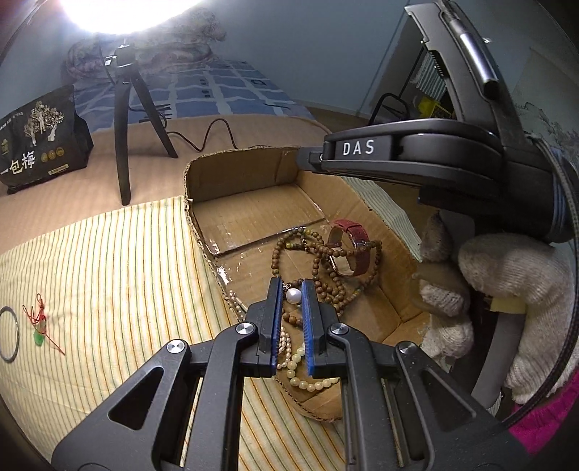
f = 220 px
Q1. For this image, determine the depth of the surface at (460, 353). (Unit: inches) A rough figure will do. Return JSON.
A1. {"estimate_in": 3}

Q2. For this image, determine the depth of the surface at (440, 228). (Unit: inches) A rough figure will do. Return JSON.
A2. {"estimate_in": 4}

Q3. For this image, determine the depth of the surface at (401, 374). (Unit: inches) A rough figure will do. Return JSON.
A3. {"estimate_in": 2}

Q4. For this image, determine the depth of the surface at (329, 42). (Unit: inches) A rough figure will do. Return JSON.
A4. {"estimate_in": 48}

